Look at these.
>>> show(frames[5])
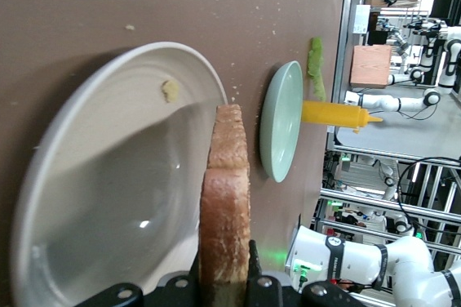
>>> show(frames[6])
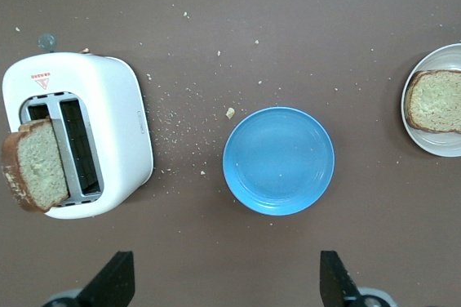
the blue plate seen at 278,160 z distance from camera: 58 cm.
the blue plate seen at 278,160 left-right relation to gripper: Right.
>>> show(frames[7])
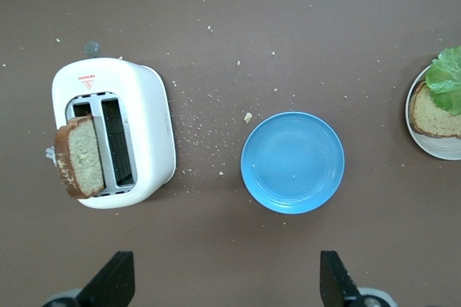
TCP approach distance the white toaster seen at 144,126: 30 cm.
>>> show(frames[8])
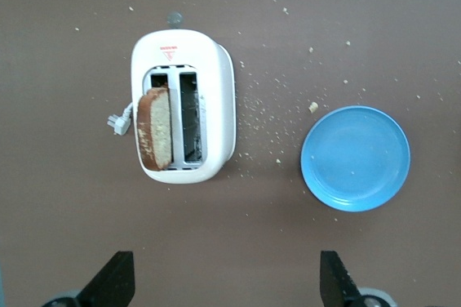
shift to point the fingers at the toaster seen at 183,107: 8 cm left / 8 cm up.
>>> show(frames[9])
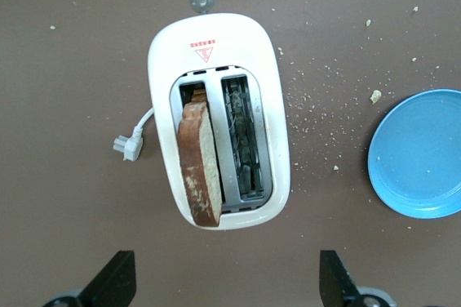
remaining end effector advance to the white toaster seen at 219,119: 16 cm.
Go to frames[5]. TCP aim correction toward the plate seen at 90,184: 7 cm left / 4 cm up.
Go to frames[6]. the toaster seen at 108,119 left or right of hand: Left.
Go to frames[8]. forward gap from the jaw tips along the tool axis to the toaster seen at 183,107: 30 cm.
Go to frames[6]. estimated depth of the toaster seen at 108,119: 41 cm.
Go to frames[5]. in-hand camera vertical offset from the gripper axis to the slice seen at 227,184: 5 cm up.
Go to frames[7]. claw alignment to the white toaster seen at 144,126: 14 cm left / 5 cm up.
